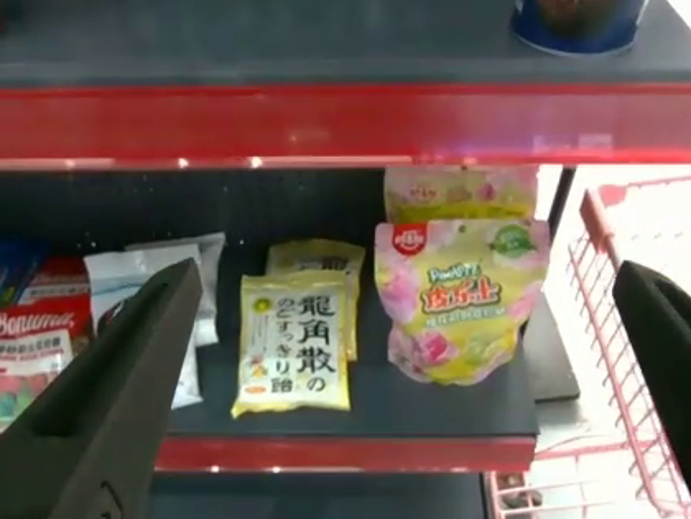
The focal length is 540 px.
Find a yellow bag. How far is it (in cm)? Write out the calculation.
Location: (293, 303)
Opposite edges: (240, 345), (341, 342)
Apparent span = √((341 − 240)² + (345 − 342)²) = 101 px
Physical span ≈ 12.0 cm
Depth = focal length × physical span ÷ apparent span = 540 × 12.0 ÷ 101 = 64.2 cm
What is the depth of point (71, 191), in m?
0.709
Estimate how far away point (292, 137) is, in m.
0.274
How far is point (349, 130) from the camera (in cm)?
27.3
